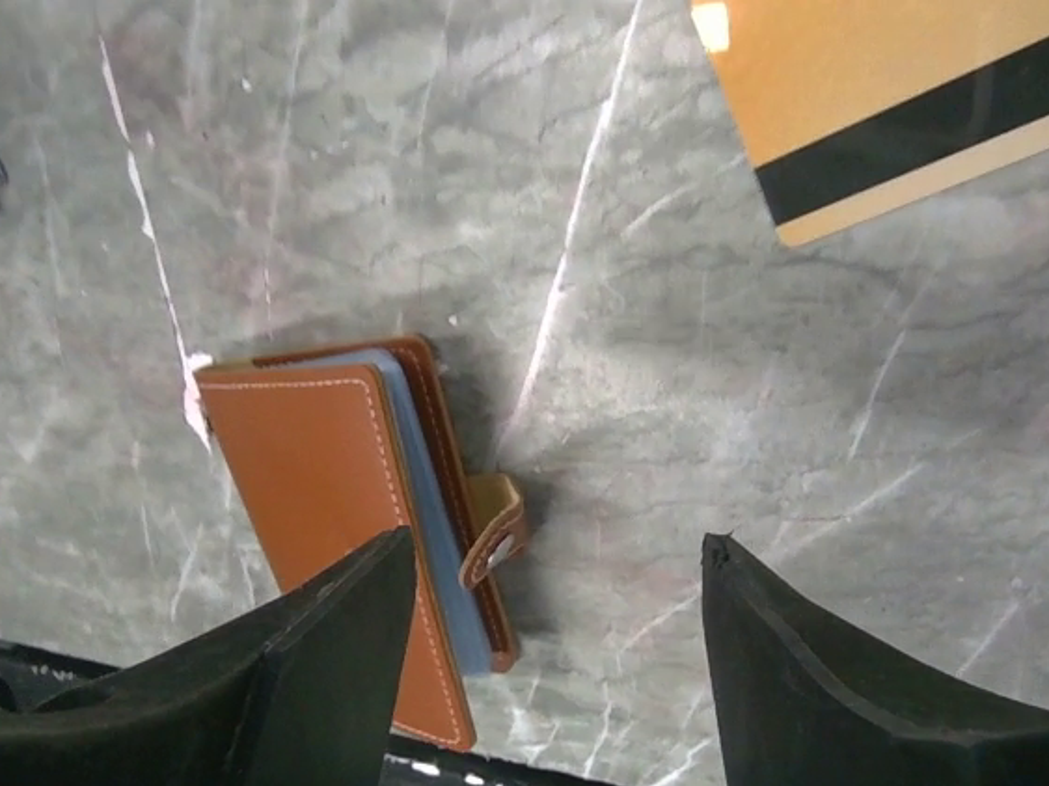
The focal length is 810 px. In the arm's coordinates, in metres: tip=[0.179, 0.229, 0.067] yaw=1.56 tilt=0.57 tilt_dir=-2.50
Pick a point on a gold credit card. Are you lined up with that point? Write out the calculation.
Gold credit card: pixel (895, 94)
Going straight down, the gripper lands at: (647, 429)
Gap right in the image ~ 0.046 m
Gap up in the image ~ 0.076 m
Image right, in the arm's axes = (cos(yaw), sin(yaw)) = (cos(1.56), sin(1.56)) = (0.011, 1.000)
Image up, in the arm's axes = (-sin(yaw), cos(yaw)) = (-1.000, 0.011)
Move = gap right * image right + gap up * image up = 0.046 * (0.011, 1.000) + 0.076 * (-1.000, 0.011) = (-0.075, 0.047) m
Target = tip + move = (0.179, 0.229) + (-0.075, 0.047) = (0.104, 0.276) m
Length of the move = sqrt((-0.075)**2 + 0.047**2) = 0.089 m
Lined up (within 0.02 m)? 0.089 >= 0.02, so no
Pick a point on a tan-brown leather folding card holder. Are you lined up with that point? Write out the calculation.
Tan-brown leather folding card holder: pixel (328, 423)
Going straight down, the gripper lands at: (647, 429)
Gap right in the image ~ -0.072 m
Gap up in the image ~ 0.001 m
Image right, in the arm's axes = (cos(yaw), sin(yaw)) = (cos(1.56), sin(1.56)) = (0.011, 1.000)
Image up, in the arm's axes = (-sin(yaw), cos(yaw)) = (-1.000, 0.011)
Move = gap right * image right + gap up * image up = -0.072 * (0.011, 1.000) + 0.001 * (-1.000, 0.011) = (-0.002, -0.072) m
Target = tip + move = (0.179, 0.229) + (-0.002, -0.072) = (0.177, 0.157) m
Length of the move = sqrt((-0.002)**2 + (-0.072)**2) = 0.072 m
Lined up (within 0.02 m)? 0.072 >= 0.02, so no
